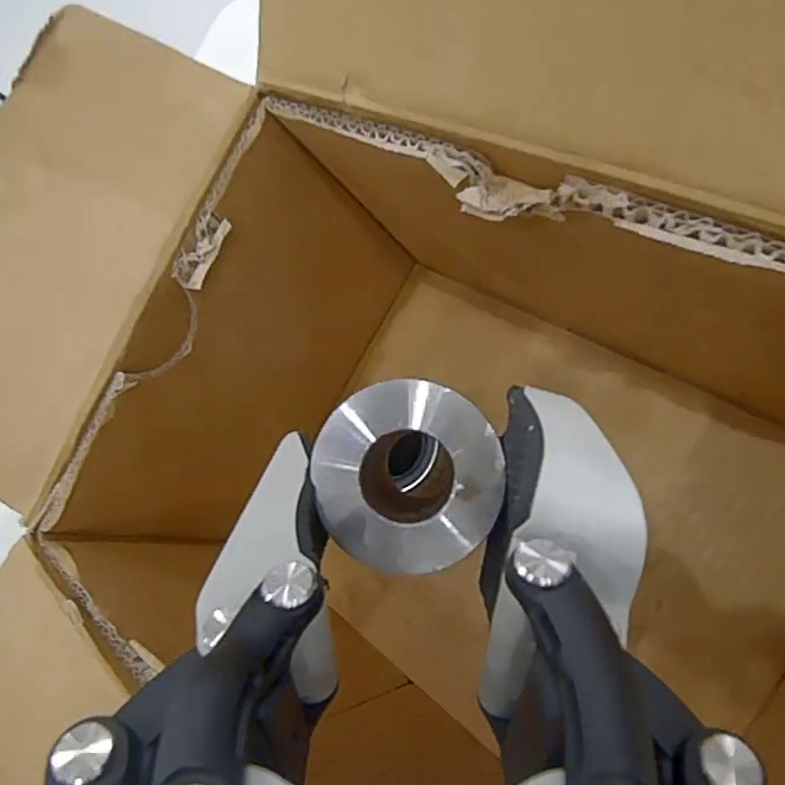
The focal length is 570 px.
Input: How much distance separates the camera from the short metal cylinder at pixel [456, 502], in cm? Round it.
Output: 10
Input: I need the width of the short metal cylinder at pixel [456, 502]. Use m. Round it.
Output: 0.04
